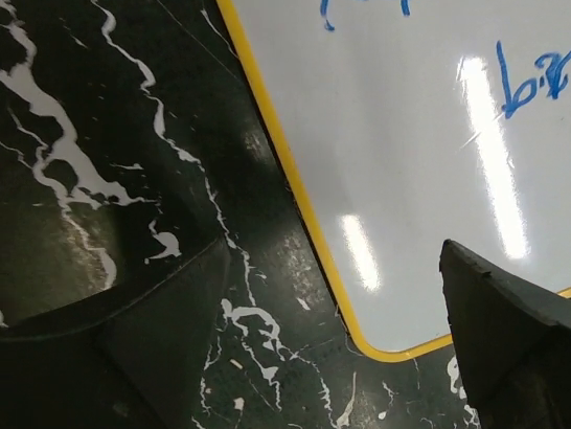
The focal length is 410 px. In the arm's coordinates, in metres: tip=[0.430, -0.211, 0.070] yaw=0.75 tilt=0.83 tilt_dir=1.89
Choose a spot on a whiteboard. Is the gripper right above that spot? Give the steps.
Whiteboard: pixel (467, 92)
Going straight down, the gripper lands at: (284, 220)
Gap right in the picture ≈ 0.077 m
Gap up in the picture ≈ 0.062 m
Picture right, in the arm's axes = (cos(yaw), sin(yaw)) = (cos(0.75), sin(0.75)) = (0.732, 0.682)
Picture up, in the arm's axes = (-sin(yaw), cos(yaw)) = (-0.682, 0.732)
Move = gap right × picture right + gap up × picture up = 0.077 × (0.732, 0.682) + 0.062 × (-0.682, 0.732) = (0.014, 0.098) m
New position = tip + move = (0.430, -0.211) + (0.014, 0.098) = (0.444, -0.113) m
Distance to move = √(0.014² + 0.098²) = 0.099 m
Lined up (within 0.02 m)? 0.099 ≥ 0.02, so no
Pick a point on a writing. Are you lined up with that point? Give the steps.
Writing: pixel (551, 63)
Going straight down, the gripper lands at: (284, 220)
Gap right in the picture ≈ 0.114 m
Gap up in the picture ≈ 0.077 m
Picture right, in the arm's axes = (cos(yaw), sin(yaw)) = (cos(0.75), sin(0.75)) = (0.732, 0.682)
Picture up, in the arm's axes = (-sin(yaw), cos(yaw)) = (-0.682, 0.732)
Move = gap right × picture right + gap up × picture up = 0.114 × (0.732, 0.682) + 0.077 × (-0.682, 0.732) = (0.031, 0.134) m
New position = tip + move = (0.430, -0.211) + (0.031, 0.134) = (0.461, -0.077) m
Distance to move = √(0.031² + 0.134²) = 0.138 m
Lined up (within 0.02 m)? 0.138 ≥ 0.02, so no
